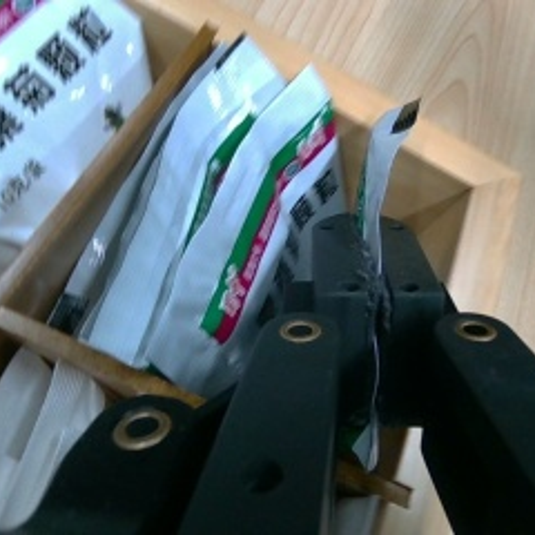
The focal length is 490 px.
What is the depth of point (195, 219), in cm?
8.3
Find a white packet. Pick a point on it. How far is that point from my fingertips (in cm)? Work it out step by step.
Where the fingertips would meet: pixel (344, 246), depth ≈ 10.8 cm
White packet: pixel (286, 150), depth ≈ 10.1 cm
Ahead = object depth - fingertip depth = 10.1 - 10.8 = -0.7 cm
Right of the fingertips ≈ -1.2 cm
Down from the fingertips ≈ -2.0 cm
Straight-line distance = √(ahead² + right² + down²) = √((-0.7)² + (-1.2)² + (-2.0)²) = 2.4 cm
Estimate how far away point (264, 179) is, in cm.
9.7
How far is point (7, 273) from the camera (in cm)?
7.3
